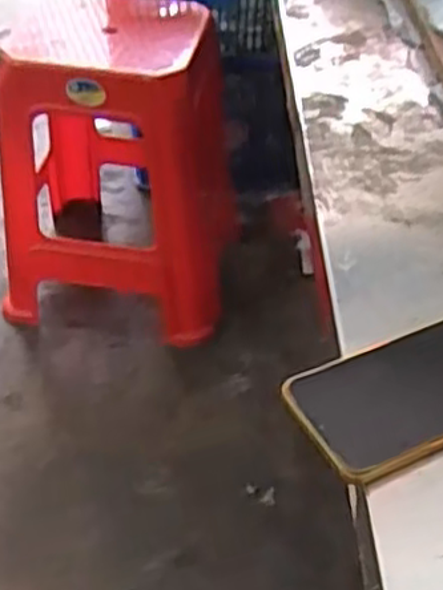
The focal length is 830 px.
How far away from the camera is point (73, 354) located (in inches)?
59.45

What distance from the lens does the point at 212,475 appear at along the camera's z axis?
4.201ft

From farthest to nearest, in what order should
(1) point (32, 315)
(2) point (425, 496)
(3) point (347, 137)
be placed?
1. (1) point (32, 315)
2. (3) point (347, 137)
3. (2) point (425, 496)

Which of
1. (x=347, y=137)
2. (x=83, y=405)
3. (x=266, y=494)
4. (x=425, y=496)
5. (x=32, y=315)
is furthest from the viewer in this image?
(x=32, y=315)

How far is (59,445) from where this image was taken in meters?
1.35

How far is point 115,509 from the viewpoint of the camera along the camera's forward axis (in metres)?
1.29

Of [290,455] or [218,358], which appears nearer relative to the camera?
[290,455]

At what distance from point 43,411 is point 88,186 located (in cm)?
61.5

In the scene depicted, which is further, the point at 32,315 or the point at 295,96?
the point at 32,315

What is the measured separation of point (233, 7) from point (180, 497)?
3.099ft

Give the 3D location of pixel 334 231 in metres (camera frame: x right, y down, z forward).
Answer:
(0.080, -0.043, 0.581)

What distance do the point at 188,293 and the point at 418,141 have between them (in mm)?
927

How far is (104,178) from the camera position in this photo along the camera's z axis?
1.92 m

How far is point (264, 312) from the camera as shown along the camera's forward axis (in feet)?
4.90

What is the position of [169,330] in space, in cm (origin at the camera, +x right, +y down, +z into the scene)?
(-9.5, 6.8, 154.3)

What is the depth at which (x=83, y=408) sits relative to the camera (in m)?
1.42

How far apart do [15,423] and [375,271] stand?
0.96 metres

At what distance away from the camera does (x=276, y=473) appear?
1.26 meters

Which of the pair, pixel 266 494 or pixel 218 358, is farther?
pixel 218 358

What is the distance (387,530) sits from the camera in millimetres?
392

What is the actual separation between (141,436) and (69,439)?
0.12 m

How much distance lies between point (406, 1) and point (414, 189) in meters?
0.31

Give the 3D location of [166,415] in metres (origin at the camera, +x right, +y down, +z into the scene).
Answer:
(-0.090, 0.201, 1.365)
